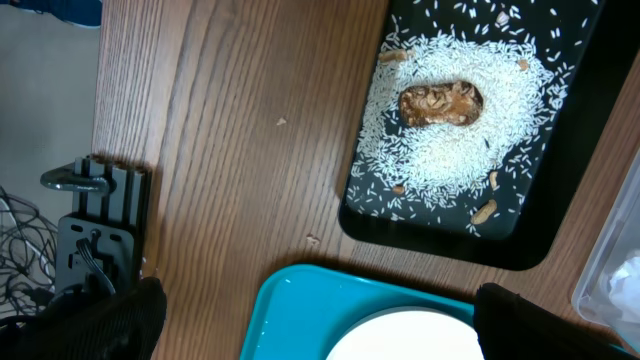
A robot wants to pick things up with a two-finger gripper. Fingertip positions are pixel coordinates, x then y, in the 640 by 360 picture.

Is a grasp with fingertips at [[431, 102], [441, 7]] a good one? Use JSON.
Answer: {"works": false, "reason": "finger_hits_object"}

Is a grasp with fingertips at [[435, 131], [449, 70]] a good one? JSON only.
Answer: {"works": true}

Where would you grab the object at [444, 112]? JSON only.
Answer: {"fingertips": [[434, 134], [439, 69]]}

